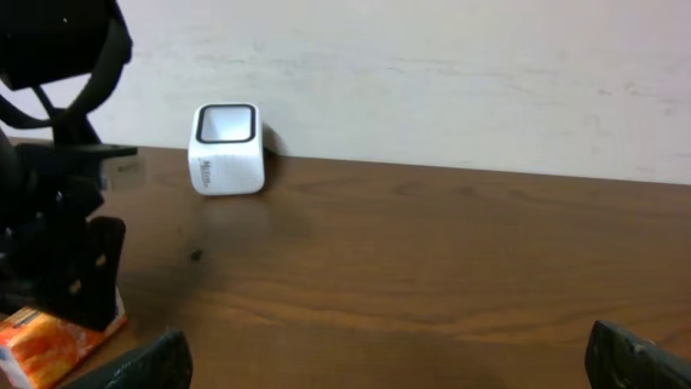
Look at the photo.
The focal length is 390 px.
**In this photo, which edge of the packet seen at (x=52, y=343) faces toward the scanner: right or left?
A: right
B: left**
A

**Compared with the scanner, does the packet seen at (x=52, y=343) need the focus ring turned more toward infinity?
A: no
B: yes**
A

**Working leftmost-first in the camera view, which should be grasped before the other, the scanner or the packet seen at (x=52, y=343)?
A: the scanner
B: the packet**
B

**If someone wrongly assumed the scanner and the packet seen at (x=52, y=343) were equally far from the camera, would they overestimate or underestimate how big the packet seen at (x=52, y=343) is compared with the scanner?
A: underestimate
B: overestimate**
B

**Suppose the photo is turned upside down. Does the packet seen at (x=52, y=343) end up nearer the top than the scanner?
A: no
B: yes**
B

